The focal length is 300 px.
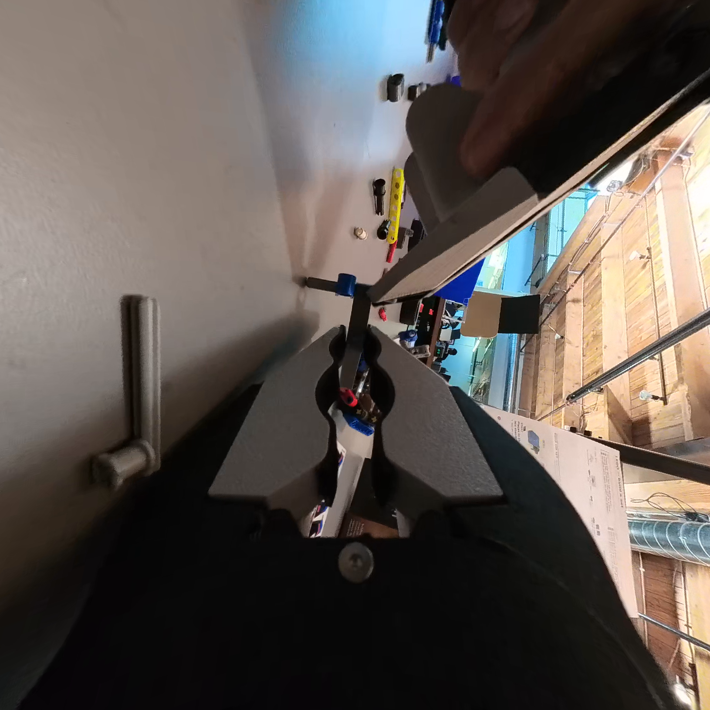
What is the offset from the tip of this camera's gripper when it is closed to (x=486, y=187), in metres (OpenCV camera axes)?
(0.042, -0.039, -0.058)

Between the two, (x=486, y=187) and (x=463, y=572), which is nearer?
(x=463, y=572)

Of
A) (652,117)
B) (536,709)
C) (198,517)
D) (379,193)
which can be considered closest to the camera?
(536,709)

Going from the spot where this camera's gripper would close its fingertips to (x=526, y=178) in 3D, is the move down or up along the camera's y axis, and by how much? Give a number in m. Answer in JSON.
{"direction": "up", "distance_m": 0.039}

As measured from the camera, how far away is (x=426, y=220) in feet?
0.45

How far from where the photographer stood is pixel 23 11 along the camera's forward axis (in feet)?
0.12

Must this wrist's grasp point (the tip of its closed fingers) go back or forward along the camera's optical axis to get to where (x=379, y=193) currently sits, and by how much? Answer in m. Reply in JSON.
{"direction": "forward", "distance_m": 0.040}

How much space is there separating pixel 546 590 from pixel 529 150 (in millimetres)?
110

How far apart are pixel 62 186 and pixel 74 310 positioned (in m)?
0.02

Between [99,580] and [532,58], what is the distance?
157mm

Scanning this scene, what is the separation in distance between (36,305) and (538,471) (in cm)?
10.0

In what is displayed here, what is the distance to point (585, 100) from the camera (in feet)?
0.27

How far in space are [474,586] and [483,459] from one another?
30 millimetres

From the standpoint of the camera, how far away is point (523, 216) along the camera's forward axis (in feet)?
0.32

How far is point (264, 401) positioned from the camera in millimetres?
88

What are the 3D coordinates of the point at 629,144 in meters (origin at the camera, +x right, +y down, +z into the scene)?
(0.102, -0.078, 0.111)

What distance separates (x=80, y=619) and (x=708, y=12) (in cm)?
17.7

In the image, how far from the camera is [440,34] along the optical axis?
0.855 ft

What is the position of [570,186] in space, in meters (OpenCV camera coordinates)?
(0.078, -0.061, 0.108)

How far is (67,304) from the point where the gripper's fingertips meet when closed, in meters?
0.11

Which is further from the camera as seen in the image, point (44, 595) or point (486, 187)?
point (486, 187)

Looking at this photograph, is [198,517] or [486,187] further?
[486,187]

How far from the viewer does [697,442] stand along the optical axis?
1758mm

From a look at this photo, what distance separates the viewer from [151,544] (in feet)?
0.18

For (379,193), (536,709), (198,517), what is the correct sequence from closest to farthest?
1. (536,709)
2. (198,517)
3. (379,193)

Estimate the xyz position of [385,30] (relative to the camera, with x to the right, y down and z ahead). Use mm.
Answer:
(16, -168, 154)

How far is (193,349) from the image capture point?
76mm
